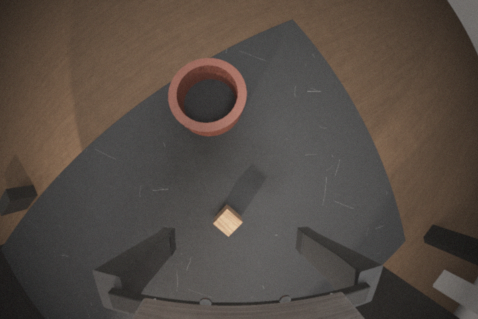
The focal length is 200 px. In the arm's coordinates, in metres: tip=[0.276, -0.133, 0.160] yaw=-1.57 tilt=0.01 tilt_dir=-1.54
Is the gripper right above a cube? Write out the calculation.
Cube: pixel (228, 220)
Going straight down, the gripper lands at: (231, 206)
Error right in the image ≈ -0.006 m
Error up in the image ≈ -0.013 m
Image right, in the arm's axes = (cos(yaw), sin(yaw)) = (cos(-1.57), sin(-1.57)) = (0.001, -1.000)
Image up, in the arm's axes = (-sin(yaw), cos(yaw)) = (1.000, 0.001)
Move = error right * image right + error up * image up = -0.006 * (0.001, -1.000) + (-0.013) * (1.000, 0.001) = (-0.013, 0.006) m
Goal = tip + move = (0.276, -0.133) + (-0.013, 0.006) = (0.263, -0.127) m
Length of the move = sqrt((-0.013)^2 + 0.006^2) = 0.014 m
Lined up (within 0.02 m)? 0.014 < 0.02, so yes
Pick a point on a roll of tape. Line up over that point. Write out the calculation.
Roll of tape: pixel (202, 74)
Going straight down, the gripper lands at: (231, 206)
Error right in the image ≈ -0.044 m
Error up in the image ≈ 0.185 m
Image right, in the arm's axes = (cos(yaw), sin(yaw)) = (cos(-1.57), sin(-1.57)) = (0.001, -1.000)
Image up, in the arm's axes = (-sin(yaw), cos(yaw)) = (1.000, 0.001)
Move = error right * image right + error up * image up = -0.044 * (0.001, -1.000) + 0.185 * (1.000, 0.001) = (0.185, 0.044) m
Goal = tip + move = (0.276, -0.133) + (0.185, 0.044) = (0.461, -0.089) m
Length of the move = sqrt(0.185^2 + 0.044^2) = 0.190 m
Lined up already (within 0.02 m)? 0.190 >= 0.02, so no
